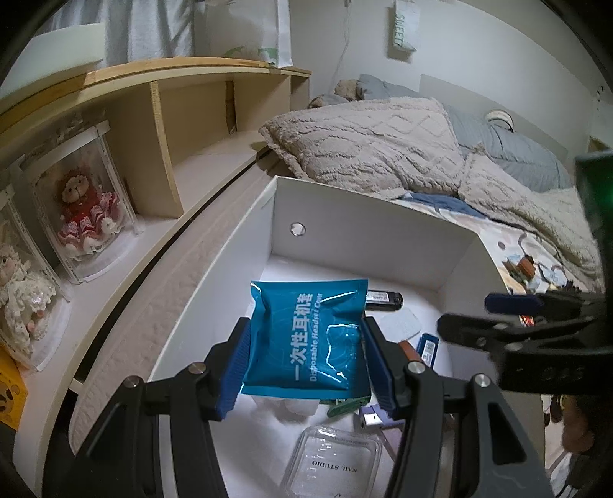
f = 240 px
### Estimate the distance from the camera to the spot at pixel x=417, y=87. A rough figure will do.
83 centimeters

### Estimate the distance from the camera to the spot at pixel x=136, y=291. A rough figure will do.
29 centimeters

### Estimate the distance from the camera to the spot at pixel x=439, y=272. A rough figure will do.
29 centimeters

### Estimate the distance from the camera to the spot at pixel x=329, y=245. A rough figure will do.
30 centimeters

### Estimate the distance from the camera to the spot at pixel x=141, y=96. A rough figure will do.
22 centimeters

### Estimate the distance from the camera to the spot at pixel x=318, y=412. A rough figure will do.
18 centimeters

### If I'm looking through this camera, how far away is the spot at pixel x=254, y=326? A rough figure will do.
11 centimeters

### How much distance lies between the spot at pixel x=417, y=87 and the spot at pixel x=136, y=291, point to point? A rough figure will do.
134 centimeters

